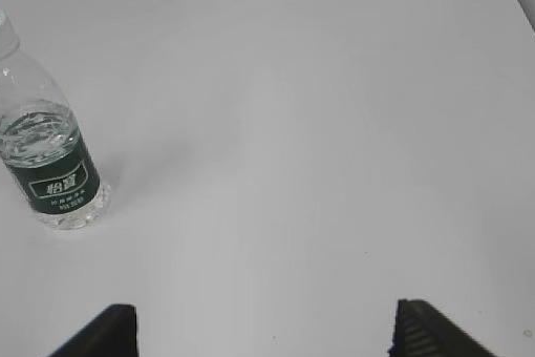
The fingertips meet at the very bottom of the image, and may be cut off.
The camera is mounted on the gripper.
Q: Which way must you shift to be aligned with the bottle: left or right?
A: Relative to my fingers, the bottle is on my left.
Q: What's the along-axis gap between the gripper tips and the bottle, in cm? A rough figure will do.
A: In the gripper's forward direction, the gap from the tips to the bottle measures 26 centimetres.
